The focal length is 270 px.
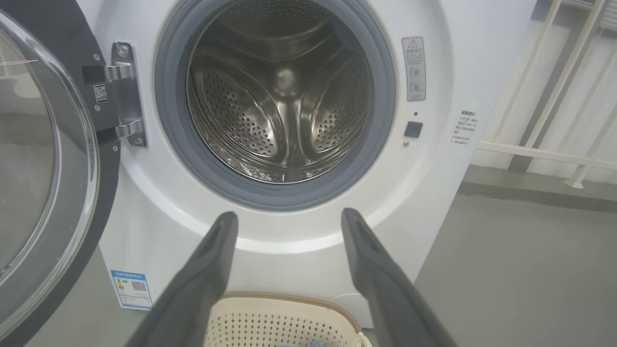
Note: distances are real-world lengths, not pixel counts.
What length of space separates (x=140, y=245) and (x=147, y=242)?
1.6 cm

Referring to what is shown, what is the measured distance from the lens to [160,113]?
1.132 feet

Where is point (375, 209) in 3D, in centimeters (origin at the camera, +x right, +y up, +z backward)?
(10.7, -5.8, -44.1)

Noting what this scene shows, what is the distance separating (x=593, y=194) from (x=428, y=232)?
1280mm

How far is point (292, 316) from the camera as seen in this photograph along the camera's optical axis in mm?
505

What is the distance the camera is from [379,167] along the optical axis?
411mm

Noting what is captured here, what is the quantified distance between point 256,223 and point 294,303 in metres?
0.170

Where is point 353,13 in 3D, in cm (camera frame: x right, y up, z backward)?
(5.2, 18.2, -30.5)

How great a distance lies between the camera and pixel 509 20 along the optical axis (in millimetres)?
311

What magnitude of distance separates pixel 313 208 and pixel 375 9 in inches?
11.50

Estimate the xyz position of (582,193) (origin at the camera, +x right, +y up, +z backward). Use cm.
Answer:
(120.1, -8.8, -118.3)

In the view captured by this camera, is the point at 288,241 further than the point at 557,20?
No

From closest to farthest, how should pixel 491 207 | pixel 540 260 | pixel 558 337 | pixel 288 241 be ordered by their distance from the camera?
1. pixel 288 241
2. pixel 558 337
3. pixel 540 260
4. pixel 491 207

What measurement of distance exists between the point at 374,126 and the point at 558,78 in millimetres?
1299

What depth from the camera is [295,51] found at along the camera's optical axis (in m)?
0.595

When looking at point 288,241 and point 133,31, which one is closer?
point 133,31

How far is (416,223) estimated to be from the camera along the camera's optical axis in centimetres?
44.5

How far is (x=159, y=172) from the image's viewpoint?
1.279 feet

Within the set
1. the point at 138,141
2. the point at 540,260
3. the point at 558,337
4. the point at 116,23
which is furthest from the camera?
the point at 540,260

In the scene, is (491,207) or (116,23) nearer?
(116,23)

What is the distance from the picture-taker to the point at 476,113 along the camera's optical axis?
14.29 inches

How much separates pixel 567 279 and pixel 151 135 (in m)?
1.164

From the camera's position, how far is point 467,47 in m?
0.322
